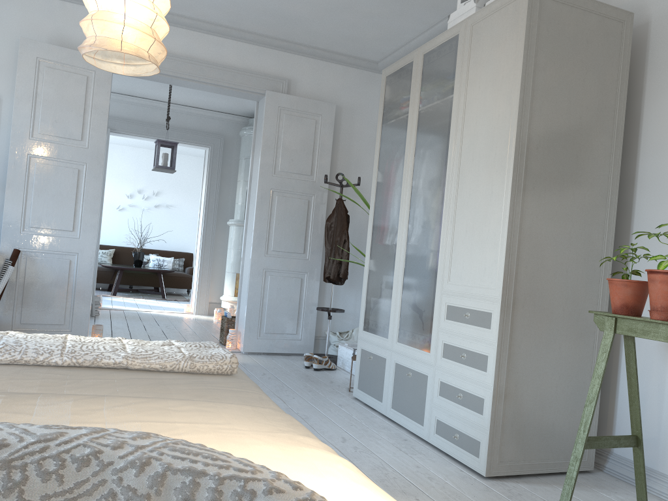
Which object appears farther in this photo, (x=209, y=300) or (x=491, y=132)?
(x=209, y=300)

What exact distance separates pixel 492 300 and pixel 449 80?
349 centimetres

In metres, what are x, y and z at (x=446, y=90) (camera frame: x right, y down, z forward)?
(1.06, -1.62, 5.47)

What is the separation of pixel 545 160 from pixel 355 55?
3249 mm

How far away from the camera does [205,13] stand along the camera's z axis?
4.74 meters

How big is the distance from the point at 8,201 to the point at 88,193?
561mm

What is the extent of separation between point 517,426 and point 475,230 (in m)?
0.90

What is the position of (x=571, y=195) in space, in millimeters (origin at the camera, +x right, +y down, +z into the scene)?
(1080, -299, 2628)

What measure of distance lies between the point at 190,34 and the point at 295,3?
1.07m

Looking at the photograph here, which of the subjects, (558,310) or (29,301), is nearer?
(558,310)

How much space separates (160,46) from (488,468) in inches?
87.7

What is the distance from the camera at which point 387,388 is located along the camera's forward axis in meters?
3.38

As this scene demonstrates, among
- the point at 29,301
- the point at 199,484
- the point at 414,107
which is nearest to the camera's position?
the point at 199,484

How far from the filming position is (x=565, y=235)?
2.62 meters

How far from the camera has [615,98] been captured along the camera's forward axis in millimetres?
2708

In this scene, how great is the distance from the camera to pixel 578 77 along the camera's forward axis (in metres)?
2.62

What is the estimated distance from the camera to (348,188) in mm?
5528

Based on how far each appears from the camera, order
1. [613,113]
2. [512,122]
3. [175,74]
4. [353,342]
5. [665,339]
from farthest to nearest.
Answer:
[353,342] → [175,74] → [613,113] → [512,122] → [665,339]

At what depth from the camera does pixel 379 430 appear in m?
3.10

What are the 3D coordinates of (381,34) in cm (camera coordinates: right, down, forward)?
(40, -190, 484)

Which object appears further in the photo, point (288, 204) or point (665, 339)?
point (288, 204)

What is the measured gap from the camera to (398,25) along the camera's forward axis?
15.2 feet

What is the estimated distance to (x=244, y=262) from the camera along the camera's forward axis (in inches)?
212
